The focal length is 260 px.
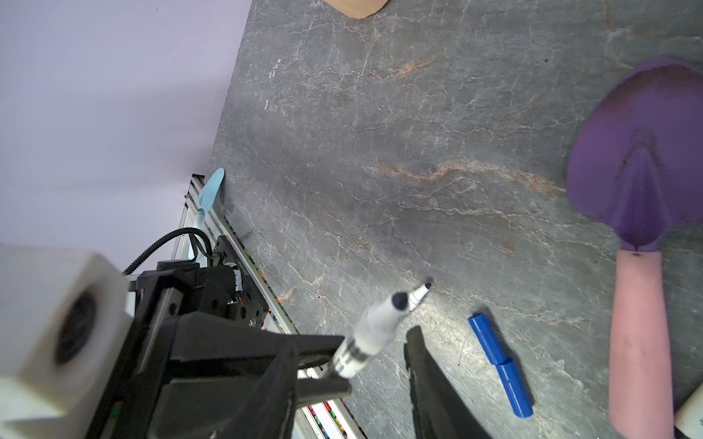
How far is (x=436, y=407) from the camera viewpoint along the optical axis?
0.065 metres

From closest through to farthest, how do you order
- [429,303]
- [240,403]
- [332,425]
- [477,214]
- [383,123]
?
[240,403] < [477,214] < [429,303] < [383,123] < [332,425]

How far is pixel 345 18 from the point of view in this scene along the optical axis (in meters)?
0.324

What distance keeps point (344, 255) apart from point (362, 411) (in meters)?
0.162

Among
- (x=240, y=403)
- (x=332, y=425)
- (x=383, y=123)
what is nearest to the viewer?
(x=240, y=403)

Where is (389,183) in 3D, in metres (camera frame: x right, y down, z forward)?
(0.041, -0.037, 0.275)

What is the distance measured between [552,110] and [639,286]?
12.1 centimetres

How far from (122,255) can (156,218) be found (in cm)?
11.6

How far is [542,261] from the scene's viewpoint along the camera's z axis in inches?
7.46

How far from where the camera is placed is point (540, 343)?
190 millimetres

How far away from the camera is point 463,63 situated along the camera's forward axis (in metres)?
0.228

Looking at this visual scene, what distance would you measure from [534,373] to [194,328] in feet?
0.752

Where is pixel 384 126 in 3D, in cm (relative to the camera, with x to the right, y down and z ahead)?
(3.7, -9.7, 28.1)

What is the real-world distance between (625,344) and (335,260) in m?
0.249

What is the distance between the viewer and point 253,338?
12.6cm

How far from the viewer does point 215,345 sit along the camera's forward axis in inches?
4.78

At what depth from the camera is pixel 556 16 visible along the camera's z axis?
18.6 centimetres

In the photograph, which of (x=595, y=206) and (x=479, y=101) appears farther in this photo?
(x=479, y=101)

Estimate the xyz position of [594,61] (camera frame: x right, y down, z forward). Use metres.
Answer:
(0.169, -0.103, 0.172)

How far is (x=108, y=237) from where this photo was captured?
59.6cm

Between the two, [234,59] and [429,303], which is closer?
[429,303]

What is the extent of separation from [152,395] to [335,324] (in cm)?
22.4

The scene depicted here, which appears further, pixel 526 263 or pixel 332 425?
pixel 332 425
